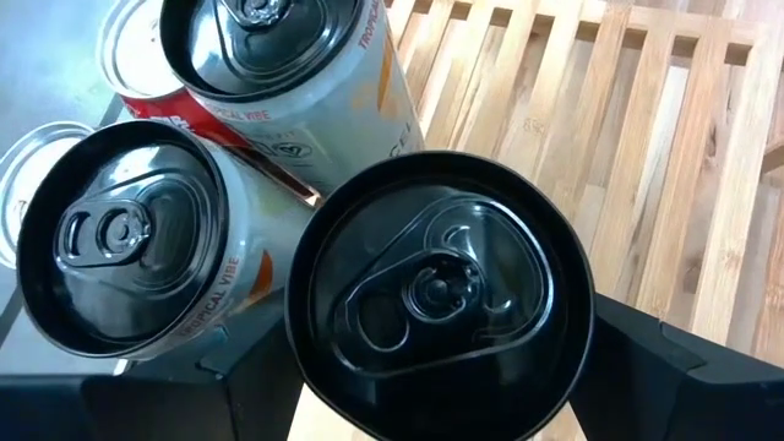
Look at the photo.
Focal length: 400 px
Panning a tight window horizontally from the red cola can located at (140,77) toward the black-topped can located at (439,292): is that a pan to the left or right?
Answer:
right
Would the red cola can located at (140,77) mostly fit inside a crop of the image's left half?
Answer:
yes
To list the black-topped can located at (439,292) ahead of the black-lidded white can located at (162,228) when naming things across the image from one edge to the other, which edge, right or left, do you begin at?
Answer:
right
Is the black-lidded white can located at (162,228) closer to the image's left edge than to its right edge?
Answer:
yes
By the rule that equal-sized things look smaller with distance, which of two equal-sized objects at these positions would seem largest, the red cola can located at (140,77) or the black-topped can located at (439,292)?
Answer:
the black-topped can
